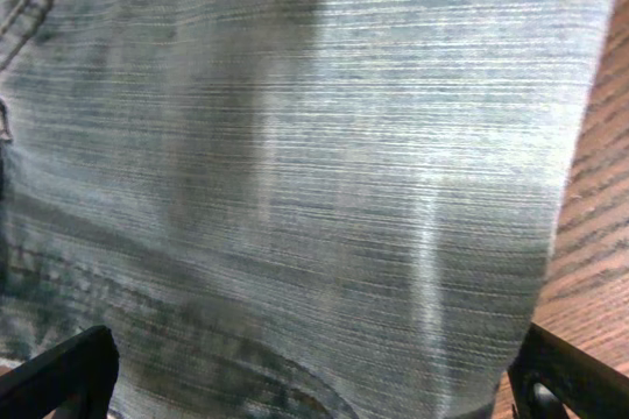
Question: Where's the grey-blue cloth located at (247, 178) relative to the claw, left or right?
Answer: left

Question: How far in the gripper's pointing direction does the grey-blue cloth lie beyond the fingertips? In inches, please. Number only.
Answer: 0.7

